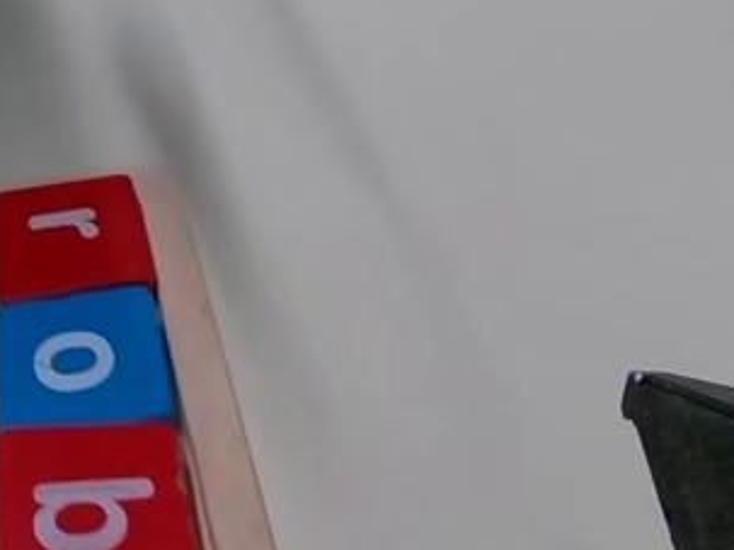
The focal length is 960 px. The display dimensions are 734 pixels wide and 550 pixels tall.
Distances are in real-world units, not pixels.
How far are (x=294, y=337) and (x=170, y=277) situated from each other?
0.091 ft

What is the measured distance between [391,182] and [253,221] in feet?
0.114

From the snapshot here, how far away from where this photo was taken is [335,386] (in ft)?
0.612

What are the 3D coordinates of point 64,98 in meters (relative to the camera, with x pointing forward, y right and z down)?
(0.234, -0.076, -0.045)

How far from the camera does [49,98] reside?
0.765ft

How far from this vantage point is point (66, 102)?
0.232m

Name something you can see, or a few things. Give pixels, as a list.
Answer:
- cream table (468, 102)

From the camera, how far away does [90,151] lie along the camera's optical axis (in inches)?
8.71

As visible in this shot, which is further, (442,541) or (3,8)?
(3,8)

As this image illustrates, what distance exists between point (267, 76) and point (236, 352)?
0.291 ft

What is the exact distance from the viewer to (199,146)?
22.6 cm

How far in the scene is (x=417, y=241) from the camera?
0.215 m

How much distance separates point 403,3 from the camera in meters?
0.276

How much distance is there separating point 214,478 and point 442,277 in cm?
7.1

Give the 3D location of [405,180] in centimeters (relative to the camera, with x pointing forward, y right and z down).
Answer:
(22.7, 0.9, -2.2)

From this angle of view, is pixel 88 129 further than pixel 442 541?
Yes

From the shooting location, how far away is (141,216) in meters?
0.195
